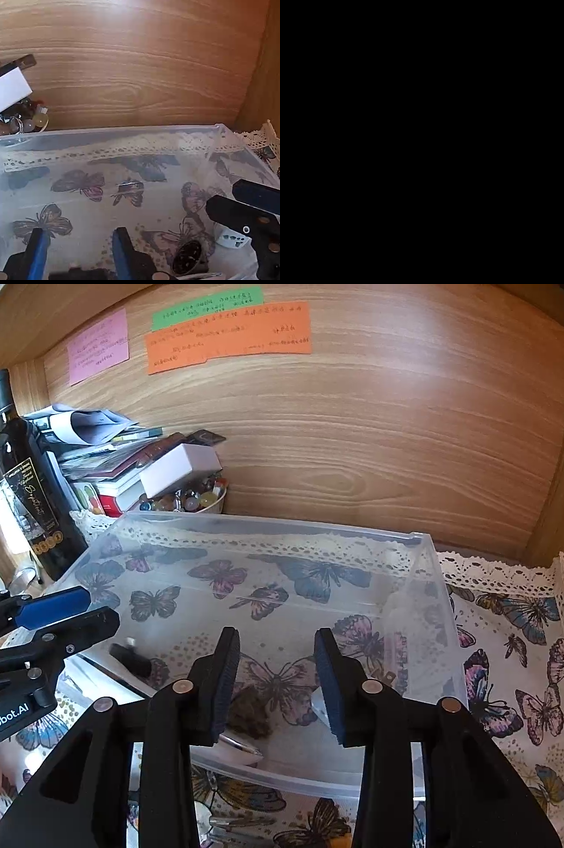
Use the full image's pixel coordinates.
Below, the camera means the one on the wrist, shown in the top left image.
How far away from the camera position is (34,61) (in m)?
0.253

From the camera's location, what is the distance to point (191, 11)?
1.041ft

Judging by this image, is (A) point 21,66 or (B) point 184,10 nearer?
(A) point 21,66

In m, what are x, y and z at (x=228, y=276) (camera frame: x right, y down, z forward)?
(0.093, 0.122, 0.179)

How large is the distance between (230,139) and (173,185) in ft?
0.295

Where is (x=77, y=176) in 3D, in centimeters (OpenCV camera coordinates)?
(-6.8, 4.0, 24.2)

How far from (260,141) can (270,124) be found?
1.67 inches

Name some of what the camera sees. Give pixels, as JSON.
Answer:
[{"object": "clear plastic bin", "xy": [118, 145]}]

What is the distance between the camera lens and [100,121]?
356 mm

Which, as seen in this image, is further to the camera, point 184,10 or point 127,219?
point 184,10

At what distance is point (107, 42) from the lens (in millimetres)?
296

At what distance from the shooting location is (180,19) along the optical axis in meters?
0.319

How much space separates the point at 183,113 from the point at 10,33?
312 mm

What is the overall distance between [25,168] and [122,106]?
0.187 meters

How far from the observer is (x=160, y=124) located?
1.352ft

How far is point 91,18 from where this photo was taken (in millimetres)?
268

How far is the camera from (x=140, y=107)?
0.377 meters

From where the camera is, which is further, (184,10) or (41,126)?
(184,10)
